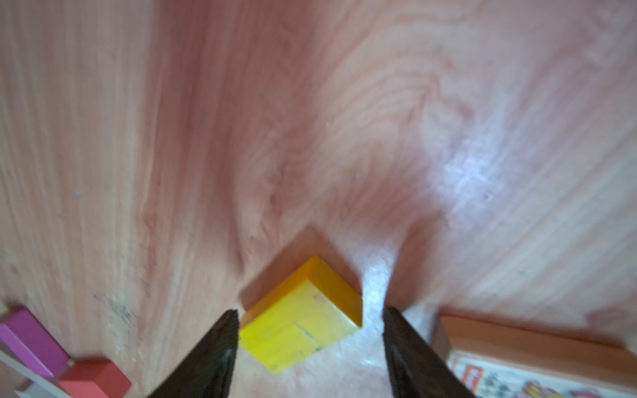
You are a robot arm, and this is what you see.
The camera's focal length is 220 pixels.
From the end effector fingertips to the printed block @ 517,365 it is 7 centimetres.
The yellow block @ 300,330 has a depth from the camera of 9 centimetres.
